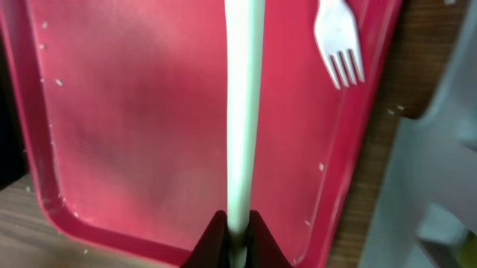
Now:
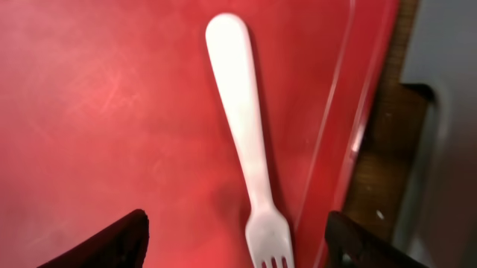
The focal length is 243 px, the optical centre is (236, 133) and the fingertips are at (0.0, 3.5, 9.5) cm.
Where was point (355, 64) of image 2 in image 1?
out of view
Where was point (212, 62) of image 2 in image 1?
out of view
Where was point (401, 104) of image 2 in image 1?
out of view
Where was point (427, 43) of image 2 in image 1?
out of view
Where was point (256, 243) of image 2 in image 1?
[324, 38]
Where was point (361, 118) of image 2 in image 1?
out of view
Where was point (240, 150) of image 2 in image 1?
out of view
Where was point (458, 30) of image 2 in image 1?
out of view
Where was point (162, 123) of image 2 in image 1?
out of view
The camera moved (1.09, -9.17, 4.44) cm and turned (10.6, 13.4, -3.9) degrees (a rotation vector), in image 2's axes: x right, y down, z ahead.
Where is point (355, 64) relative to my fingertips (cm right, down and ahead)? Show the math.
Match in image 1: out of view, so can't triangulate
Depth ≈ 12.4 cm
Right of the camera = (x − centre x) × depth / focal length = (355 − 236) × 12.4 / 243 = 6.1 cm
Down from the camera = (y − centre y) × depth / focal length = (64 − 133) × 12.4 / 243 = -3.5 cm
Offset = (right, down, depth) − fingertips = (6.1, -3.5, 12.4) − (0.0, 3.5, 9.5) = (6.1, -7.0, 2.9) cm
Is that point where the fingertips would close? no
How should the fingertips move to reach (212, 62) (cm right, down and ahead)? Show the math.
Match in image 1: out of view, so can't triangulate
Depth ≈ 12.4 cm
Right of the camera = (x − centre x) × depth / focal length = (212 − 236) × 12.4 / 243 = -1.2 cm
Down from the camera = (y − centre y) × depth / focal length = (62 − 133) × 12.4 / 243 = -3.6 cm
Offset = (right, down, depth) − fingertips = (-1.2, -3.6, 12.4) − (0.0, 3.5, 9.5) = (-1.2, -7.1, 2.9) cm
Is that point where the fingertips would close? no
